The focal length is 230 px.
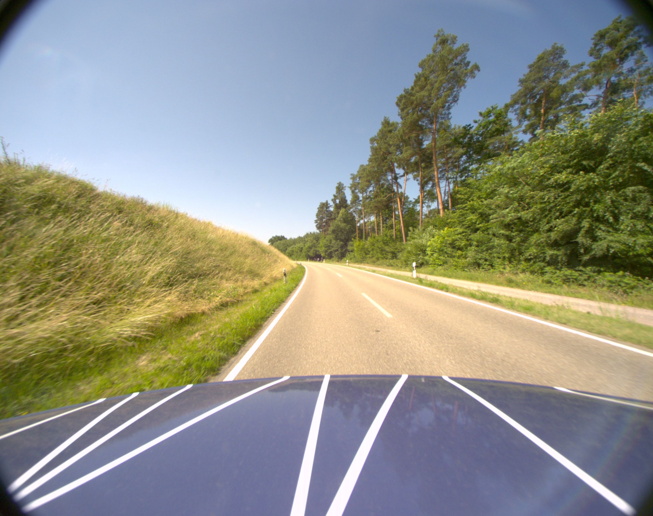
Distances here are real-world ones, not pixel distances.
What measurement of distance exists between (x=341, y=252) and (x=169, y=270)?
6580cm

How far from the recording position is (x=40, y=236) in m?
5.38

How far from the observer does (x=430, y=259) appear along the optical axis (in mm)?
25892

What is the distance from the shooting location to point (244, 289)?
10704mm

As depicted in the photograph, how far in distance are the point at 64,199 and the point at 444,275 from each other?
933 inches

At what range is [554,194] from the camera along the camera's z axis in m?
12.5

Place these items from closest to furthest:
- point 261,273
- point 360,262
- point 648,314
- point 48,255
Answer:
1. point 48,255
2. point 648,314
3. point 261,273
4. point 360,262

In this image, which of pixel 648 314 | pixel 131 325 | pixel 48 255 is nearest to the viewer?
pixel 131 325

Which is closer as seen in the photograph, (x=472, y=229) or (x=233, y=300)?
(x=233, y=300)

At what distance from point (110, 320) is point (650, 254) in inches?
760

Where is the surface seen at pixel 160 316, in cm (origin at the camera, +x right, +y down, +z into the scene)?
(-369, 123, 506)

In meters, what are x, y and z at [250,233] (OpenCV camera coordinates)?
(-10.17, -3.61, 30.16)

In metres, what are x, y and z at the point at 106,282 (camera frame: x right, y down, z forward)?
(-4.58, 0.46, 4.75)

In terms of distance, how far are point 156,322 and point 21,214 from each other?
5290 mm

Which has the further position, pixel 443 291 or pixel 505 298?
pixel 505 298

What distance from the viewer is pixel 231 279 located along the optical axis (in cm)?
1030

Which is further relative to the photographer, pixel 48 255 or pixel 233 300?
pixel 233 300

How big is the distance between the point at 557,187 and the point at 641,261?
506 cm

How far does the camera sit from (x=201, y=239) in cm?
1408

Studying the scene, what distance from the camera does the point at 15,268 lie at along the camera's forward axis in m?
4.21

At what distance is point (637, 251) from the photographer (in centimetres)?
975

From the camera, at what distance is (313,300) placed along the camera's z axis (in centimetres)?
908

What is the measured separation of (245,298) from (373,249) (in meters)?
51.6
